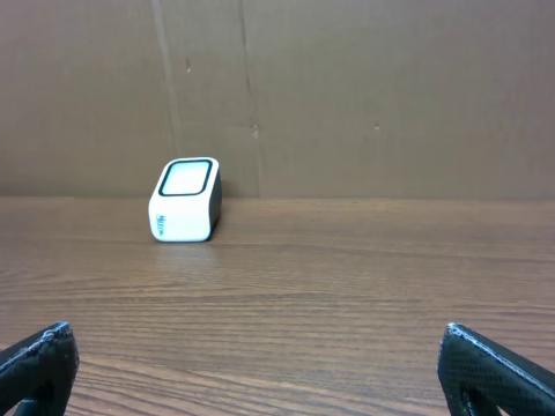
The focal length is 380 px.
(1) What's the distance to the spot at pixel (x=15, y=333) from the camera position? I need it in centimeters. Leave out the unit.
Solution: 38.4
(2) What's the distance to the spot at pixel (x=254, y=155) from the camera position? I need it in centimeters. Leave out the unit.
Solution: 64.5
(3) What's the distance to the spot at pixel (x=391, y=258) from the camera position? I need it in centimeters. Leave out the unit.
Solution: 47.0
(4) What's the distance to the spot at pixel (x=268, y=39) from the camera position? I need it in centimeters. Leave out the unit.
Solution: 56.1
(5) What's the distance to the spot at pixel (x=100, y=117) from the camera position? I need it in centimeters. Leave out the unit.
Solution: 67.1
(6) What's the distance to the spot at pixel (x=130, y=184) from the camera position? I need it in centimeters. Leave out the unit.
Solution: 72.0
